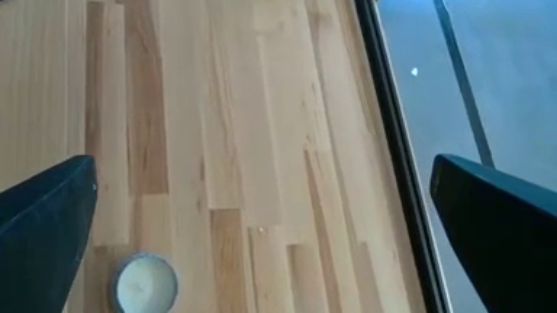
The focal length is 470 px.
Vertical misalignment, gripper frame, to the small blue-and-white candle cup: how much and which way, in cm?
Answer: 27.1 centimetres down
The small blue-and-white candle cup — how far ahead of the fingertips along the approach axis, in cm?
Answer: 24.8 centimetres
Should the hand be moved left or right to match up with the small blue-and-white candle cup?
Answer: left
